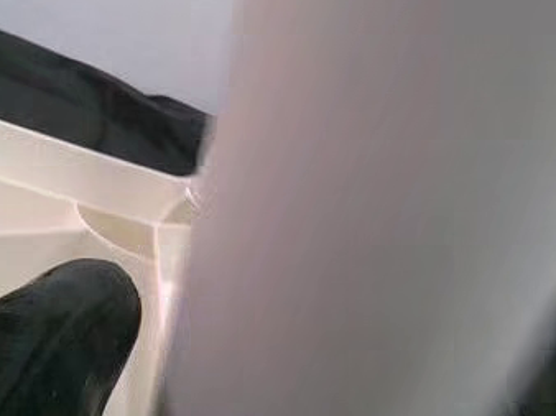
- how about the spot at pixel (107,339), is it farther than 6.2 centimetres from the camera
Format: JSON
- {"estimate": true}
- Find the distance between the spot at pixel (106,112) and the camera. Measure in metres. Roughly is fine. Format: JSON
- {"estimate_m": 0.44}
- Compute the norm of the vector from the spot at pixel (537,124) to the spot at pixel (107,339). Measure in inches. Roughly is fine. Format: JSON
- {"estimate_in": 2}
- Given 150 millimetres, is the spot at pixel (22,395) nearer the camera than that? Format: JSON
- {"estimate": true}
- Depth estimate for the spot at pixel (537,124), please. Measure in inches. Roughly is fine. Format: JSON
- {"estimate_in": 2}
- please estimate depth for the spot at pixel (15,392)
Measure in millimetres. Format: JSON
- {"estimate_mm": 61}
